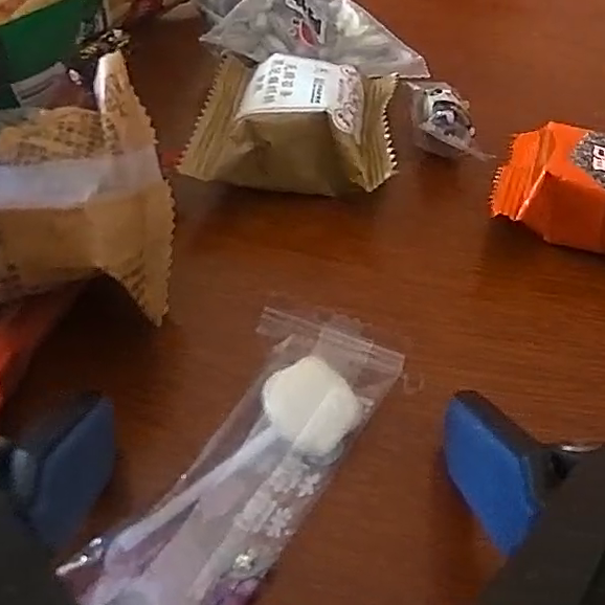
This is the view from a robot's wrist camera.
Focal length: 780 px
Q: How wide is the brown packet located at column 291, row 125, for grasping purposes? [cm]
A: Roughly 6 cm.
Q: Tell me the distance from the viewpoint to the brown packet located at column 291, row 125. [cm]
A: Roughly 21 cm.
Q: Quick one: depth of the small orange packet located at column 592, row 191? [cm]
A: Roughly 20 cm.
